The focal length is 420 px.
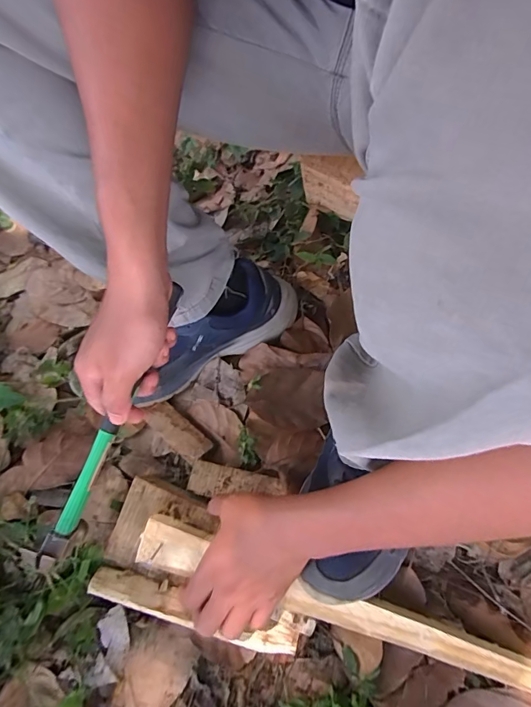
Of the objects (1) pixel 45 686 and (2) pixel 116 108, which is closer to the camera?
(2) pixel 116 108

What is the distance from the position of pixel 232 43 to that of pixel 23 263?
0.492 metres

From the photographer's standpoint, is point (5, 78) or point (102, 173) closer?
point (102, 173)

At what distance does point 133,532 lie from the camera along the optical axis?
0.458 metres

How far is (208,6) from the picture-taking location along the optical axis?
33.1 centimetres

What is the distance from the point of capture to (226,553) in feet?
1.208

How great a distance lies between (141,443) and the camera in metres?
0.523

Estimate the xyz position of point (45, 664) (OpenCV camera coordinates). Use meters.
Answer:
(-0.213, 0.303, 0.432)

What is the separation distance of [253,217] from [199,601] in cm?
50.2

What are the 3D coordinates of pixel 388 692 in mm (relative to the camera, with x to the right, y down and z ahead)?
(113, 306, 380)

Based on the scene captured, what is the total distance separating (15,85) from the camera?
328 millimetres

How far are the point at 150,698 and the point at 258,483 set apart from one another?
217mm

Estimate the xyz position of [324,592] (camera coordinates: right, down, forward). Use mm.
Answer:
(51, 200, 354)

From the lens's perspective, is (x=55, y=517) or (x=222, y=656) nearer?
(x=222, y=656)

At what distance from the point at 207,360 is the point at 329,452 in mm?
207

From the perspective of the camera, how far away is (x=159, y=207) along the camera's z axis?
310mm

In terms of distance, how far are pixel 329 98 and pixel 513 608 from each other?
0.497 meters

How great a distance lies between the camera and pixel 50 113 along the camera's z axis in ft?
1.142

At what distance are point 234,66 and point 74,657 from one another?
0.572 meters

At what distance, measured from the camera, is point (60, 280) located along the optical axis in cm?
64.6

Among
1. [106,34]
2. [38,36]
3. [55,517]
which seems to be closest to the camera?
[106,34]

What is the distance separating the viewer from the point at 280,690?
1.345 feet

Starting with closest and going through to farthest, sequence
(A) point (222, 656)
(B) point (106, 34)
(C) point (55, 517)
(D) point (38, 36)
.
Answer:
(B) point (106, 34), (D) point (38, 36), (A) point (222, 656), (C) point (55, 517)
